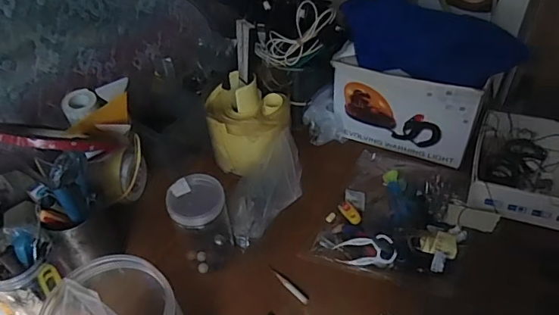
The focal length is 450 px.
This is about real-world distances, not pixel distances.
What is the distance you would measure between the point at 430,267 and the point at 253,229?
224mm

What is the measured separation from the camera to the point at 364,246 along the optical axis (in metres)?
0.554

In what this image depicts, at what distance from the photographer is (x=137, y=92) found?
2.307ft

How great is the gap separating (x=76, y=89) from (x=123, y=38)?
0.117 meters

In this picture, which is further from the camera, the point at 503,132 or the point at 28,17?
the point at 503,132

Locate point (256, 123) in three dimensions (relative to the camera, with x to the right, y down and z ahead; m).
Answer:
(-0.032, -0.047, 0.609)

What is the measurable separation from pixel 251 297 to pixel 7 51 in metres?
0.418

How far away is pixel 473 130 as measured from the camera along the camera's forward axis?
0.595 metres

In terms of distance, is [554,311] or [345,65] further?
[345,65]

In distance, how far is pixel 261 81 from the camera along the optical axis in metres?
0.681

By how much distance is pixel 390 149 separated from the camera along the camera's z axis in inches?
26.89

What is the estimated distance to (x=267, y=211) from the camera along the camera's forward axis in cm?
54.8

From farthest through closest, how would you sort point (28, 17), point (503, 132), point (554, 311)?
point (503, 132) > point (28, 17) > point (554, 311)

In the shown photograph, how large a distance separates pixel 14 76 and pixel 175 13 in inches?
10.83

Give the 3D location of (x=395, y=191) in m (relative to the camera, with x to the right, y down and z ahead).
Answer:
(0.164, 0.048, 0.631)

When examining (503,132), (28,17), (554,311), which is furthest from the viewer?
(503,132)

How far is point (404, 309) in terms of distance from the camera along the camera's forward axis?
51.0cm

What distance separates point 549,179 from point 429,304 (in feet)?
0.867

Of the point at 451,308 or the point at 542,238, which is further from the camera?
the point at 542,238

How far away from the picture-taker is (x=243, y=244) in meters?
0.581

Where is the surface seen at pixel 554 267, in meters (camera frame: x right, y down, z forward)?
(0.328, 0.131, 0.531)

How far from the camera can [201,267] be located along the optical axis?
561 mm

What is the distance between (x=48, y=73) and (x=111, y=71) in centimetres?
9.7
